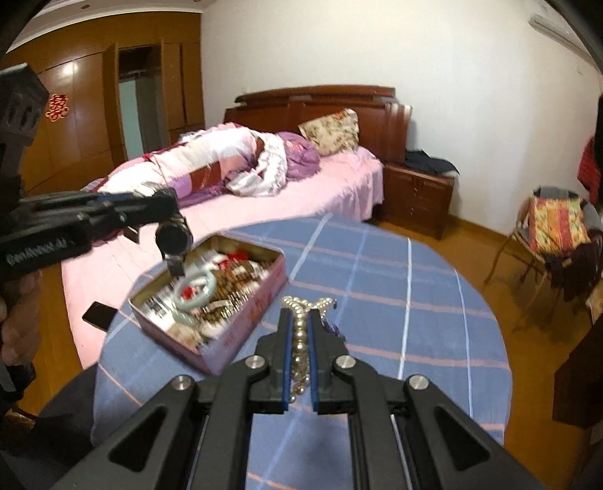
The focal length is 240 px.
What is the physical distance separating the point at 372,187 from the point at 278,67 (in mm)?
1711

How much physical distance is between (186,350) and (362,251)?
0.33m

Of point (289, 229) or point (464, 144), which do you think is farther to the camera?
point (464, 144)

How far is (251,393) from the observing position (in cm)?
6.5

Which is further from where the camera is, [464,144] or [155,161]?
[464,144]

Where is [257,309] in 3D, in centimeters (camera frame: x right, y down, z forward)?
(-5.6, 8.2, 29.7)

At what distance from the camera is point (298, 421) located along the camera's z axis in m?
0.18

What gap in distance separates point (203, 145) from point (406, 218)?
4.716 feet

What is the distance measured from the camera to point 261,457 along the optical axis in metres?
0.15

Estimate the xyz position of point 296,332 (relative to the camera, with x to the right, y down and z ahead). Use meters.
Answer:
(-0.002, 0.043, 0.112)

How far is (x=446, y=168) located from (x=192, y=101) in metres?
3.12

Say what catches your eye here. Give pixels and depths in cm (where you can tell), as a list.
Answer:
- cushion [556, 231]
- pale jade bangle [195, 288]
- blue checked cloth [401, 301]: 31.6 cm
- pink jewelry tin [242, 324]: 26.5 cm
- pearl necklace [302, 313]
- watch [173, 235]: 15.3 cm

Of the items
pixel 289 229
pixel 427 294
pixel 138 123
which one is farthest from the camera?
pixel 138 123

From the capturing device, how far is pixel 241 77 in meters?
2.25

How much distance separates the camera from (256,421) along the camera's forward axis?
184mm

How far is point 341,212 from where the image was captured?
1.18 metres

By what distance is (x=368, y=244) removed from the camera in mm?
436

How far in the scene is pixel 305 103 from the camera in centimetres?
189.2
